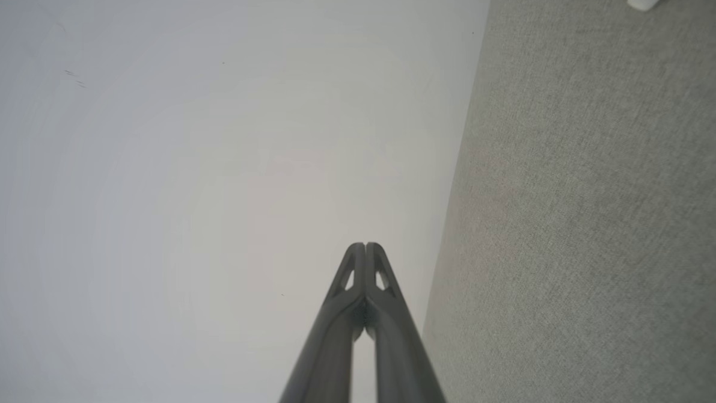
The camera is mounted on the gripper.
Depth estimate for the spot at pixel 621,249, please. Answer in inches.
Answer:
5.4 in
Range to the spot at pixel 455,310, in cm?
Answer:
36.1 cm
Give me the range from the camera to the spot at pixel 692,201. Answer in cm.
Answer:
10.7 cm
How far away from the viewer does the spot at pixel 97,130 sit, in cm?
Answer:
45.8 cm
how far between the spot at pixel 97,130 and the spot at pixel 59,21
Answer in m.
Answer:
0.156 m
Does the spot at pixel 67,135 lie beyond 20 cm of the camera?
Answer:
yes
